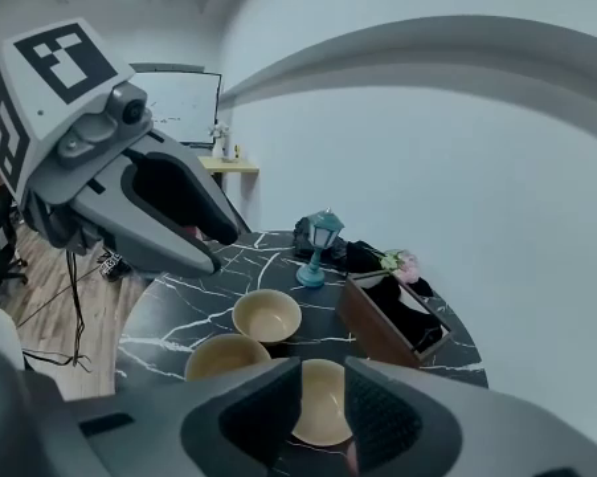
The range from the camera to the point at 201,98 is 214.6 cm.
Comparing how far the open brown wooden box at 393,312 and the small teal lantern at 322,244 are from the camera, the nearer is the open brown wooden box.
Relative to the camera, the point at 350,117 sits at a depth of 80.1 cm.
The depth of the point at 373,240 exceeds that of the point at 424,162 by 20.4 cm.
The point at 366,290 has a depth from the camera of 39.8 cm.
